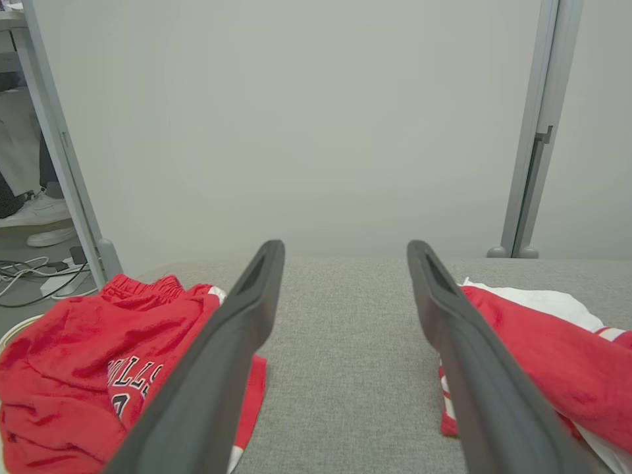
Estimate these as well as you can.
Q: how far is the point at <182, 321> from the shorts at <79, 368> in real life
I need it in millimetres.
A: 73
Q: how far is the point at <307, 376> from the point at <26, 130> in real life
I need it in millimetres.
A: 1938
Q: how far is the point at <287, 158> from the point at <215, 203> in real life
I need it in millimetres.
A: 205
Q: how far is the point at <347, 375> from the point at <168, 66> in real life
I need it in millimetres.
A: 675
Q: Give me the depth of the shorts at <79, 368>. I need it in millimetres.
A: 251
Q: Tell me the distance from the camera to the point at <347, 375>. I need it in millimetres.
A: 253
